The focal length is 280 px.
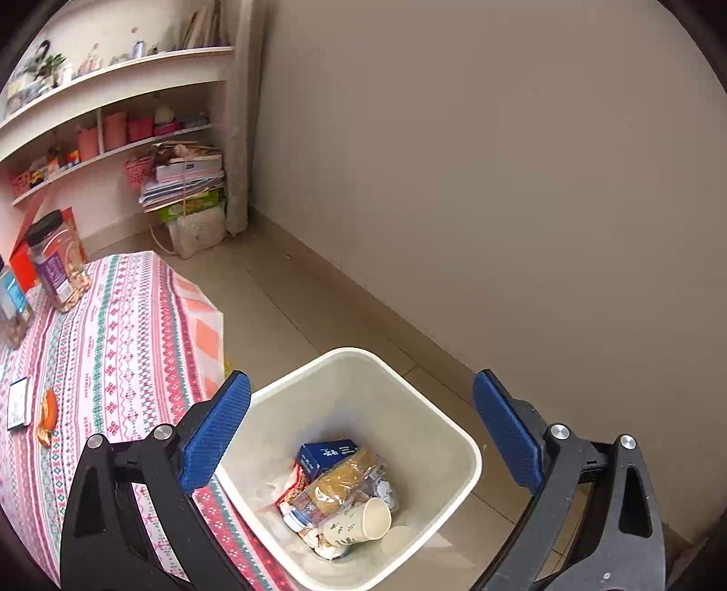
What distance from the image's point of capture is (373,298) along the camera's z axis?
0.717 metres

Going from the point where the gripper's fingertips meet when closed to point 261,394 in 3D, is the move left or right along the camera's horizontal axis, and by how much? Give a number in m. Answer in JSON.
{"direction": "left", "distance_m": 0.112}

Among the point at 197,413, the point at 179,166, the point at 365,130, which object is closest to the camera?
the point at 197,413

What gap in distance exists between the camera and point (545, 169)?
0.317 meters

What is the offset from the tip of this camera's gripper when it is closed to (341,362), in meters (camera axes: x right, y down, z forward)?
(-0.028, 0.044, 0.213)

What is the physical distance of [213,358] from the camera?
39.4cm

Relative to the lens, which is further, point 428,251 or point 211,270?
point 211,270

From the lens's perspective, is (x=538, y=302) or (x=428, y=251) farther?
(x=428, y=251)

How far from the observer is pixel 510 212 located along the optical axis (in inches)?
15.35

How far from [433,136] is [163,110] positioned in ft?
3.385

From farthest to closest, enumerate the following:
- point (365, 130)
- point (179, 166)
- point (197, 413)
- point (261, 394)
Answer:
point (179, 166), point (365, 130), point (261, 394), point (197, 413)

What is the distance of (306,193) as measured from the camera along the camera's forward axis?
2.558 ft

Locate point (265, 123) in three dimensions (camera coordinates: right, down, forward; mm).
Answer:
(-349, -615, 811)

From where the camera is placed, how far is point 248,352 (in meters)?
0.633

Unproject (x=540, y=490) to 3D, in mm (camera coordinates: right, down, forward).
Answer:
(42, 47, 45)

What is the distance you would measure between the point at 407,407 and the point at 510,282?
27.9cm

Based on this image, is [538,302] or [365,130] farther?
[365,130]

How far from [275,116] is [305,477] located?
3.247 feet

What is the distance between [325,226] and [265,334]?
338 millimetres

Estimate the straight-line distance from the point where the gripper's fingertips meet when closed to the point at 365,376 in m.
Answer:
0.227

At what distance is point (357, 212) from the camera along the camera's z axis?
652 mm

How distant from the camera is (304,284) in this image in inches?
33.76

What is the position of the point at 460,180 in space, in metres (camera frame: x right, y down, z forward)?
(0.167, -0.201, 0.433)

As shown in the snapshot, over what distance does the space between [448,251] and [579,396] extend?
0.378m

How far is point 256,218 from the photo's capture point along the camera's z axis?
1.047 metres

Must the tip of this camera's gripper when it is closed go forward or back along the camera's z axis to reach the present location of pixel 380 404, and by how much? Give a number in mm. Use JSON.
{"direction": "forward", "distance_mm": 218}

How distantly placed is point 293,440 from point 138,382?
243 mm
